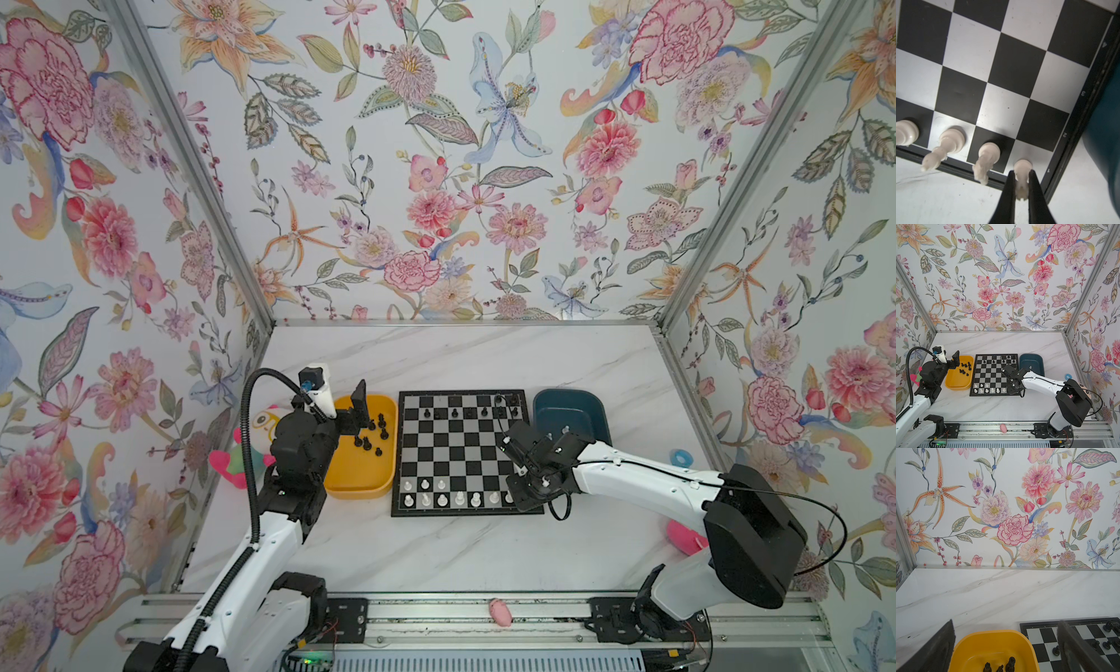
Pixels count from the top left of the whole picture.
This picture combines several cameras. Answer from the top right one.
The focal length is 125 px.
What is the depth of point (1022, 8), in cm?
8.7
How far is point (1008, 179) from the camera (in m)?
0.08
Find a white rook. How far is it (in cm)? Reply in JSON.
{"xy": [1023, 165], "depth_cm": 10.7}
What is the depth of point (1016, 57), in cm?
9.4
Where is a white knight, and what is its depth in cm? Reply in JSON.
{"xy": [989, 153], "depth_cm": 10.0}
